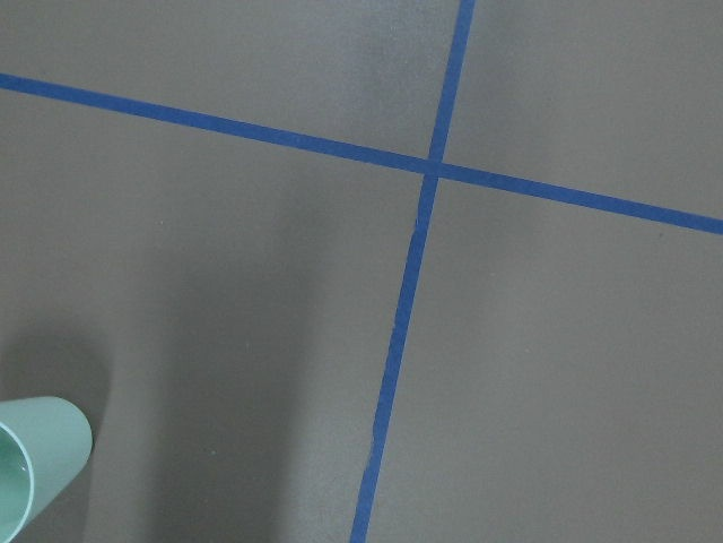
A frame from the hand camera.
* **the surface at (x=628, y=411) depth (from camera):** 35.1 centimetres
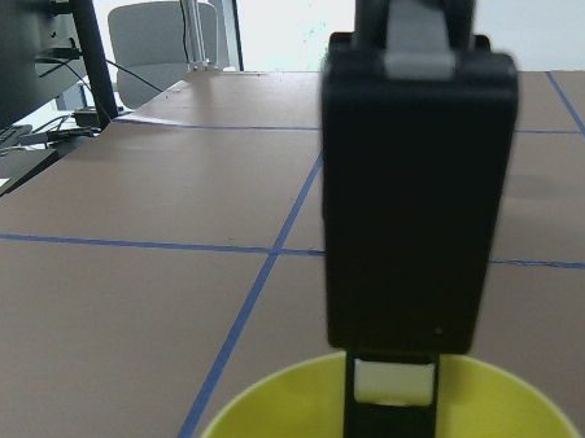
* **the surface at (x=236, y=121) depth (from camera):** 105.4 centimetres
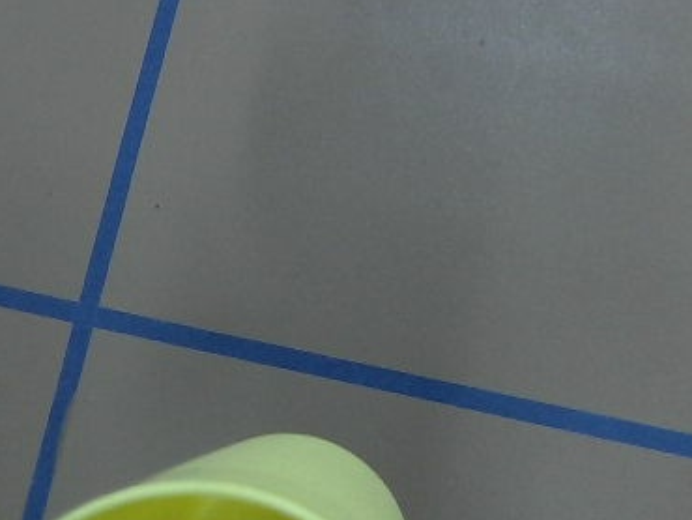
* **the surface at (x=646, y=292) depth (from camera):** 39.2 centimetres
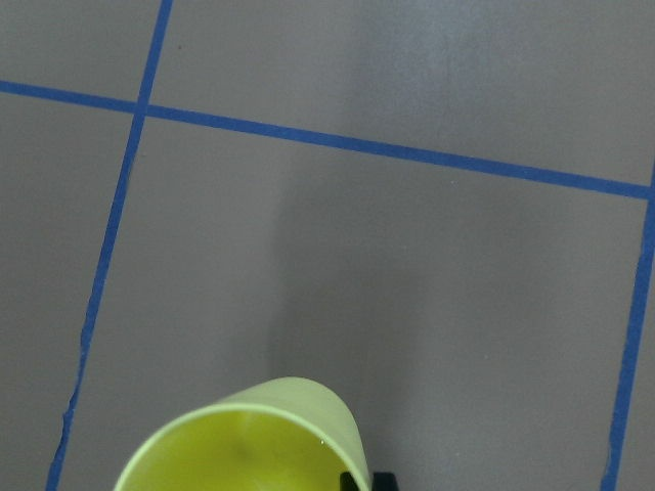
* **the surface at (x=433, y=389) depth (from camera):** 34.9 centimetres
